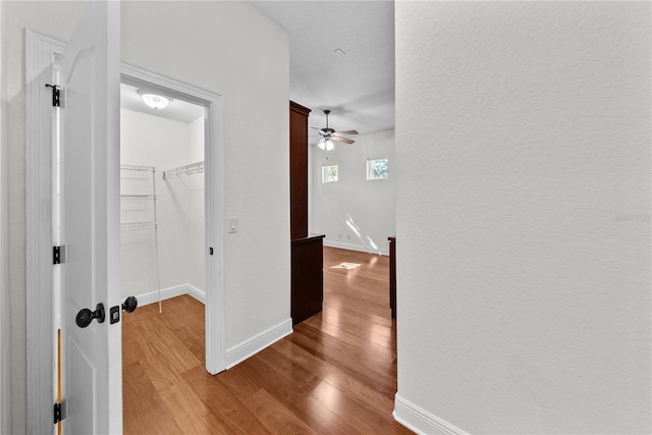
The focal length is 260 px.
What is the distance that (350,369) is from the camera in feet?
6.28

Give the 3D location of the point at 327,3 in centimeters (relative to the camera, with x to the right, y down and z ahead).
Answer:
(1, -167, 203)

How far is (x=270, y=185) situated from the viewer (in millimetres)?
2230

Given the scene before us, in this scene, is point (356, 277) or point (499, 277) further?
point (356, 277)

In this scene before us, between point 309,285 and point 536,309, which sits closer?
point 536,309

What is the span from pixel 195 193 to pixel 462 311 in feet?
10.7

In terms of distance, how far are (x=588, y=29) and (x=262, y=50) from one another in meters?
2.03

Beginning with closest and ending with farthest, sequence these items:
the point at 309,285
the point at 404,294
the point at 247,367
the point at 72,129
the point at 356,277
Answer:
the point at 72,129
the point at 404,294
the point at 247,367
the point at 309,285
the point at 356,277

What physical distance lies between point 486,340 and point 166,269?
3.53 meters

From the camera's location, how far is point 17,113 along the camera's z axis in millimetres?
1099

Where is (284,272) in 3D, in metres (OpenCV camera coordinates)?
(-0.38, 0.51, 2.39)

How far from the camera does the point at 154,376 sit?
1.83 m

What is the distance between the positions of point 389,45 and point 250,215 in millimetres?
2160

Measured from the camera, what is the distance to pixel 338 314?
288 cm

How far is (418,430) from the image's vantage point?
1377 millimetres

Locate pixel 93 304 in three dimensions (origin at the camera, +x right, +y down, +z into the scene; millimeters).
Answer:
(-780, 290, 871)

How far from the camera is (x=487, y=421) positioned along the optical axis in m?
1.16

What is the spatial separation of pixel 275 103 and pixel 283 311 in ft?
6.09

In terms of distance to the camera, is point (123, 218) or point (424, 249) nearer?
point (424, 249)

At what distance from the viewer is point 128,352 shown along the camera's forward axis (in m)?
2.12

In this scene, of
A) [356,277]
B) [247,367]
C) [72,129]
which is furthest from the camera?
[356,277]

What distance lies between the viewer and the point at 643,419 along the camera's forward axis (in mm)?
860

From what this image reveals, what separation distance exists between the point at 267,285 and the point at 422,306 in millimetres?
1343
